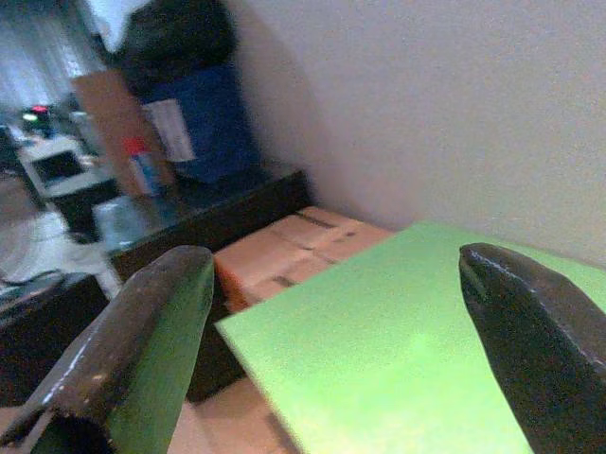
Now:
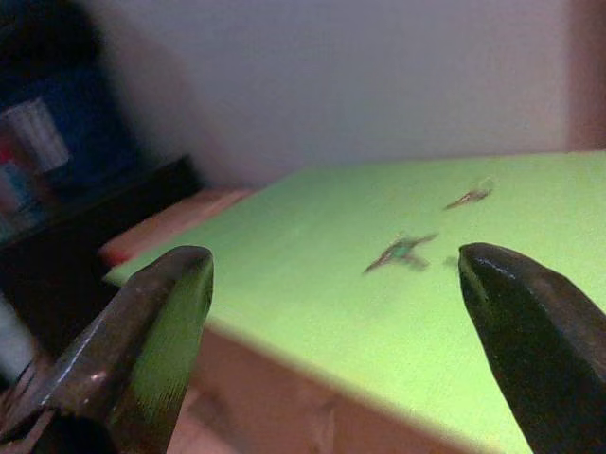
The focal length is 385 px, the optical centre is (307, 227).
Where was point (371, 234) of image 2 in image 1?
hidden
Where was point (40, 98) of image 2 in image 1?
[176, 97]
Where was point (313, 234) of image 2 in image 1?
[434, 360]
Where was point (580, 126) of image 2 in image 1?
out of view
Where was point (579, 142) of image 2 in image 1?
out of view
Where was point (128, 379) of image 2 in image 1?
on the gripper
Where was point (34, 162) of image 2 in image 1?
[164, 152]
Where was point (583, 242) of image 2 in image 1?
out of view
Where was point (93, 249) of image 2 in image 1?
hidden
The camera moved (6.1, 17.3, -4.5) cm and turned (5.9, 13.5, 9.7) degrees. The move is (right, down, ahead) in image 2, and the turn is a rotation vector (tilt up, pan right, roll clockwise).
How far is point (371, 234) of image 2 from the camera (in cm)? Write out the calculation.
In image 1: hidden, so can't triangulate
Depth ≈ 44.9 cm
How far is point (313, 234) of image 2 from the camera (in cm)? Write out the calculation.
In image 1: (434, 360)
Lens distortion: small
With the camera's turn undone = (434, 360) rotated by (-5.9, -13.5, -9.7) degrees = (365, 382)
Parallax in y = 382 − 234 = 148 px
Pixels from centre = 382 − 227 = 155 px
Depth = (focal length × move down − pixels from centre × move ahead) ÷ parallax = (385 × 17.3 − 155 × (-4.5)) ÷ 148 = (6660.5 − (-697.5)) ÷ 148 = 7358 ÷ 148 = 49.7 cm
